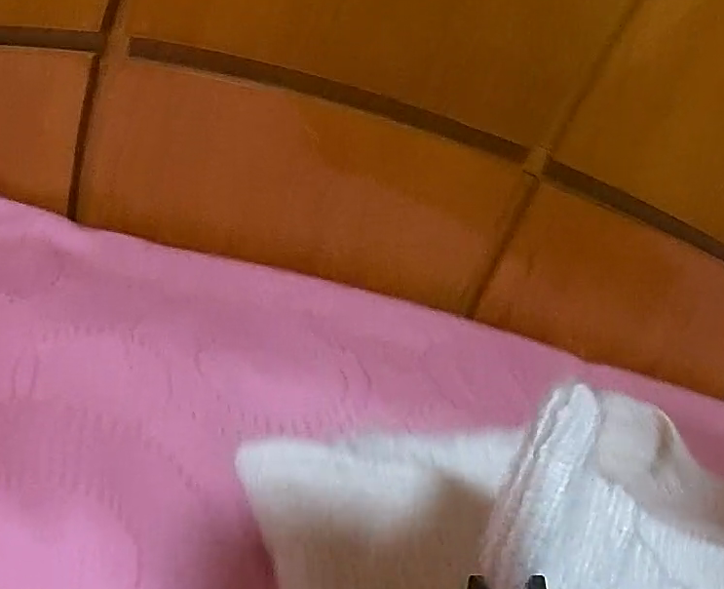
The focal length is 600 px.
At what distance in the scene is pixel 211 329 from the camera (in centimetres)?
40.3

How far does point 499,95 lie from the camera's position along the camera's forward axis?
1.575ft

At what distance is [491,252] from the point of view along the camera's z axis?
54.7 cm

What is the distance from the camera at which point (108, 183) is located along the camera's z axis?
50.2 centimetres

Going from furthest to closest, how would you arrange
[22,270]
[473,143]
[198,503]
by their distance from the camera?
[473,143], [22,270], [198,503]

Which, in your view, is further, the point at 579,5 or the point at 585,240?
the point at 585,240

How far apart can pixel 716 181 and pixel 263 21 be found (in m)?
0.434

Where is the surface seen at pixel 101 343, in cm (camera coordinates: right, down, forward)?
(-16.3, 2.1, 35.1)

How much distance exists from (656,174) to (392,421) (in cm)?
35.0

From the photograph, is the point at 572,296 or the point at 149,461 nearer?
the point at 149,461

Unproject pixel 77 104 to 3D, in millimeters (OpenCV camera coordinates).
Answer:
(-250, -175, 466)

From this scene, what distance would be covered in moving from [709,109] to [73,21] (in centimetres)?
55.8

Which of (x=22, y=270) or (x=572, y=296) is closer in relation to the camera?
(x=22, y=270)

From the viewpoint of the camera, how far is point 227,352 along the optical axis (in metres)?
0.381

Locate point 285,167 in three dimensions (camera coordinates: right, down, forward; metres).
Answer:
(-0.067, -0.109, 0.506)

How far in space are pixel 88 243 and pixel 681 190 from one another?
0.531 metres

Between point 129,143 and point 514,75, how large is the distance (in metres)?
0.322

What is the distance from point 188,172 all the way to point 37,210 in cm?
14.6

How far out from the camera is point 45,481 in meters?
0.244

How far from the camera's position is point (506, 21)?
0.449 metres

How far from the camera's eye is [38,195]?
0.501 meters

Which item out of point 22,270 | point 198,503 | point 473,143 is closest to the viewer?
point 198,503

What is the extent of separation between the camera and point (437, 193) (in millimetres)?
520
